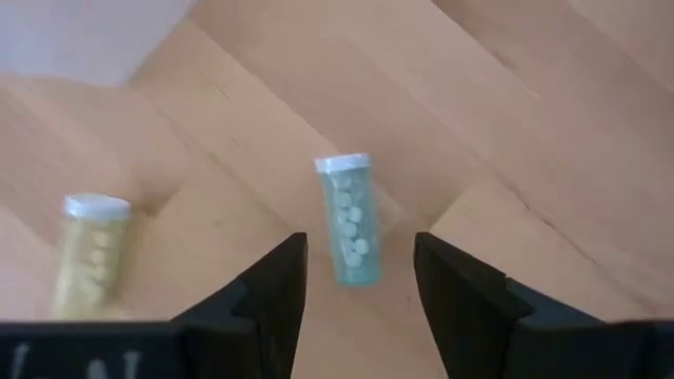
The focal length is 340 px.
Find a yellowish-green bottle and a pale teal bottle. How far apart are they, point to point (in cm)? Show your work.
Yellowish-green bottle: at (94, 253), depth: about 18.2 cm
Pale teal bottle: at (348, 215), depth: about 17.2 cm
Gap across the image: about 13.7 cm
Depth gap = 18.2 - 17.2 = 1.0 cm
Straight-line distance = sqrt(gap across the image^2 + depth gap^2) = sqrt(13.7^2 + 1.0^2) = 13.7 cm
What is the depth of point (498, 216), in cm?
18.1
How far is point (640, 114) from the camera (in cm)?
18.1
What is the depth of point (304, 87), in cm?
18.2
